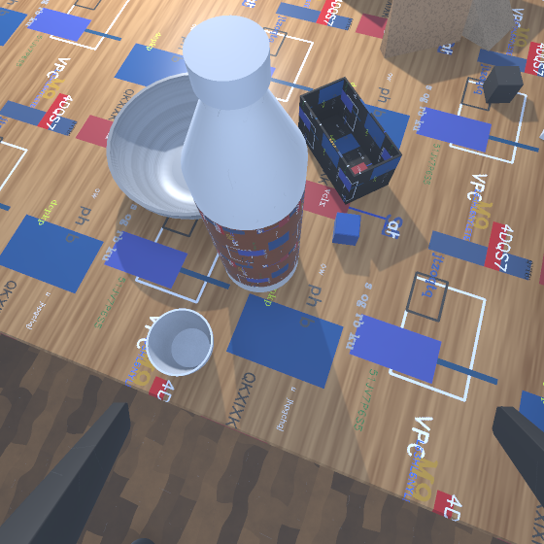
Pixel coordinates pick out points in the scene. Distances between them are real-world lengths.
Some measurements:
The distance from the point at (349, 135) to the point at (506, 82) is 15 centimetres.
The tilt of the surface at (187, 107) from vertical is 42 degrees.
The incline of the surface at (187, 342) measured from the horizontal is 0 degrees.
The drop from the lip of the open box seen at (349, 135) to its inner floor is 4 centimetres.
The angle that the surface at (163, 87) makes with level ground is 75 degrees.
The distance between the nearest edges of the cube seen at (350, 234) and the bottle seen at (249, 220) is 3 centimetres.
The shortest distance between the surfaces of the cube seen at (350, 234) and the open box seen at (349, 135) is 2 centimetres.
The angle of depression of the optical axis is 71 degrees.
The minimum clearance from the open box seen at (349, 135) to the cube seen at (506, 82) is 13 centimetres.
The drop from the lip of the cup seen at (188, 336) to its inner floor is 3 centimetres.
